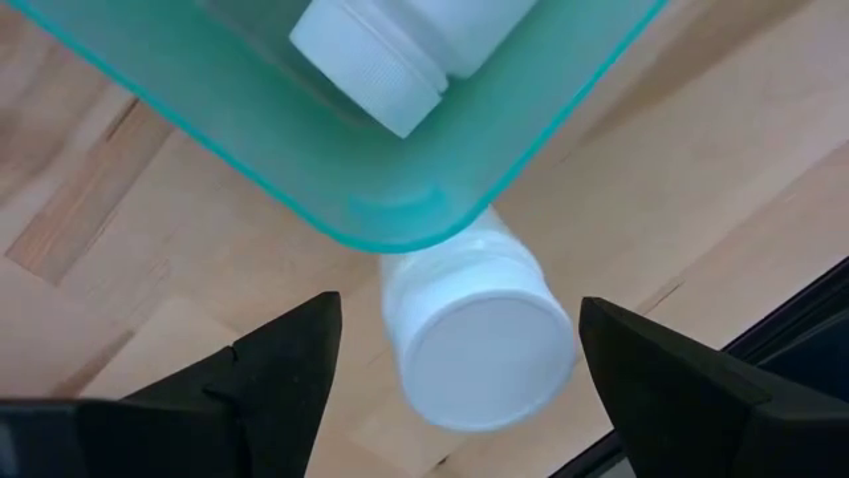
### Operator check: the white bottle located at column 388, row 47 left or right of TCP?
left

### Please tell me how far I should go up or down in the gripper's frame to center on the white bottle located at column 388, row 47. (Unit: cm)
up 6.3cm

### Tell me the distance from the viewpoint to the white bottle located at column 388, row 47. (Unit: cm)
9.1cm

